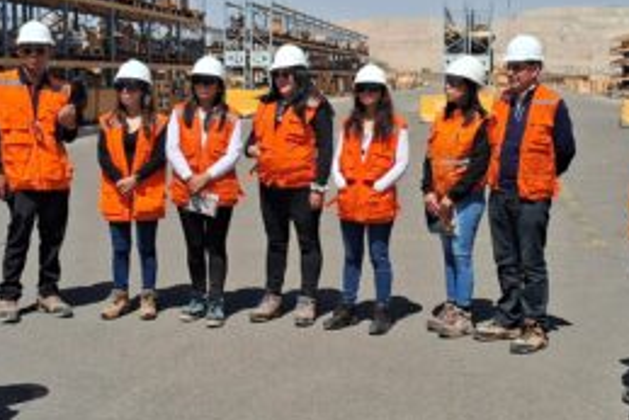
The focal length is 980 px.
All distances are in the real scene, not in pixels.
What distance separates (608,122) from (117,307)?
30975 millimetres

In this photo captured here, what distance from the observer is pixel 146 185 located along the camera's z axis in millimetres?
6952

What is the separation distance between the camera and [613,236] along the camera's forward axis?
10637 millimetres

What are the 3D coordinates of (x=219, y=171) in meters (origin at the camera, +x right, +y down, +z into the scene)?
(-0.63, -0.27, 6.57)

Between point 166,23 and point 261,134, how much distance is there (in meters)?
33.1

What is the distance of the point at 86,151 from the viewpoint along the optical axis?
2229 cm

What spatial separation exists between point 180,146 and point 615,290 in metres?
3.71

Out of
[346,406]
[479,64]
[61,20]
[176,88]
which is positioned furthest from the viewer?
[176,88]

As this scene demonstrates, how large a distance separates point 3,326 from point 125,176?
1.27 m

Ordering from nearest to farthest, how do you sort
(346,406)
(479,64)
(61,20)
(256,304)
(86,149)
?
(346,406) → (479,64) → (256,304) → (86,149) → (61,20)

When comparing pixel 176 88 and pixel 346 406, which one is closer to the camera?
pixel 346 406

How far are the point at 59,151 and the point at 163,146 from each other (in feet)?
2.50

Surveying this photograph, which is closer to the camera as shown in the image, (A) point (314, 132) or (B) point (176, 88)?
(A) point (314, 132)

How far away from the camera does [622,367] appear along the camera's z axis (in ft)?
18.8

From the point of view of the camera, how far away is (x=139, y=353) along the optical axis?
20.1 ft

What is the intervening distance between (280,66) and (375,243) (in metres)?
1.37

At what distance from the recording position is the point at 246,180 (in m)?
15.8

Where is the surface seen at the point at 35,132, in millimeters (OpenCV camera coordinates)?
(-1910, -543, 6836)

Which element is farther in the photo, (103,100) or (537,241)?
(103,100)

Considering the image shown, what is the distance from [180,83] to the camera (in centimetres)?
3962

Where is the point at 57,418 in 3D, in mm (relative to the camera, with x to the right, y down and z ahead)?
(-1251, 1009, 5000)

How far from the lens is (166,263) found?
9.00 metres

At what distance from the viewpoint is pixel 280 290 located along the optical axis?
698cm
